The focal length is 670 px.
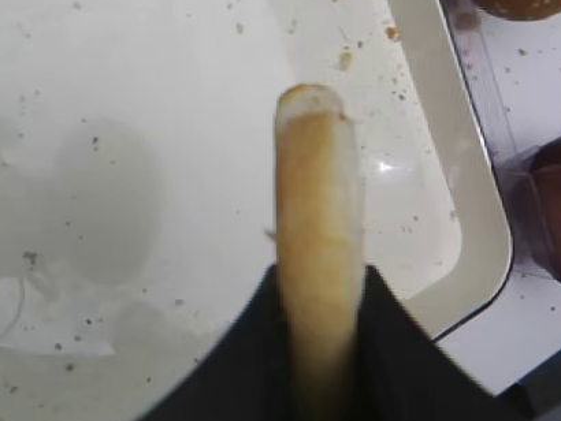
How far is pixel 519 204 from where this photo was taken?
310mm

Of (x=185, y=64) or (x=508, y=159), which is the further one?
(x=508, y=159)

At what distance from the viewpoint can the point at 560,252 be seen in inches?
11.72

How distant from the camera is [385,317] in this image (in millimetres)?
96

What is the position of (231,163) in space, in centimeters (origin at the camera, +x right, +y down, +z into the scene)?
(-1.9, -1.9, 26.7)

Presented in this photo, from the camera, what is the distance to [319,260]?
96 mm

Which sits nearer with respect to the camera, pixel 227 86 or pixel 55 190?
pixel 55 190

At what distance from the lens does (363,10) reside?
284 millimetres

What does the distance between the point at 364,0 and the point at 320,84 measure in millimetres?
43

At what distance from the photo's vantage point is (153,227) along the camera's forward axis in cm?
25.8

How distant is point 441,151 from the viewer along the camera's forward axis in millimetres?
306

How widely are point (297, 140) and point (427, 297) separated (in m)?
0.222

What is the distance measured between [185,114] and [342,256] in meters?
0.174

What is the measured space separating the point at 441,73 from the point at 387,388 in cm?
23.2

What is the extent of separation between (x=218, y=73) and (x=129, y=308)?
0.313 feet

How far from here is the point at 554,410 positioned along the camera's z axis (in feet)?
1.432

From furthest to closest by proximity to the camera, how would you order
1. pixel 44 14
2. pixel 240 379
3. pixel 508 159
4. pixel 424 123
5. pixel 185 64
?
pixel 508 159, pixel 424 123, pixel 185 64, pixel 44 14, pixel 240 379

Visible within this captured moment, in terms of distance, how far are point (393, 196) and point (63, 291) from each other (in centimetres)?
14.2

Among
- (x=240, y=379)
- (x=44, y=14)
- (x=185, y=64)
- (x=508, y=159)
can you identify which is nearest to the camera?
(x=240, y=379)

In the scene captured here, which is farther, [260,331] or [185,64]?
[185,64]

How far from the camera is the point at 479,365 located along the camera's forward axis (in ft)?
1.098

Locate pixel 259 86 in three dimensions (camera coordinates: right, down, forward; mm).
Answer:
(-9, -50, 269)

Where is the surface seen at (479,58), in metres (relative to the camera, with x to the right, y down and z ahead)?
(0.096, -0.073, 0.314)
